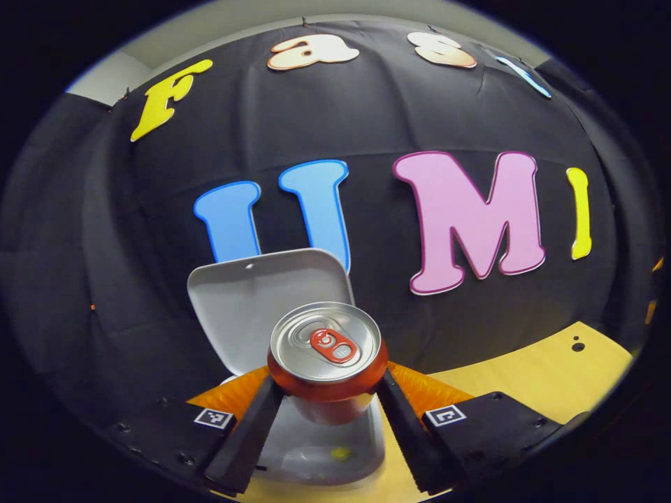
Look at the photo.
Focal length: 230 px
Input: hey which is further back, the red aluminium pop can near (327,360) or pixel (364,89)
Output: Pixel (364,89).
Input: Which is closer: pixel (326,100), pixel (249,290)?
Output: Pixel (249,290).
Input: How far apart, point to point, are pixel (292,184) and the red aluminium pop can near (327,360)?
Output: 38.0 cm.
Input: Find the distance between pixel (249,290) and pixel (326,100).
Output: 46.1 cm.
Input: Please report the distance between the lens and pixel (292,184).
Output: 40.8 cm.
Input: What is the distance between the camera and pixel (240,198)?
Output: 41.8 cm.
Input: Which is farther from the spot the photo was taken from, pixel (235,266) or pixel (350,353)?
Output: Pixel (235,266).
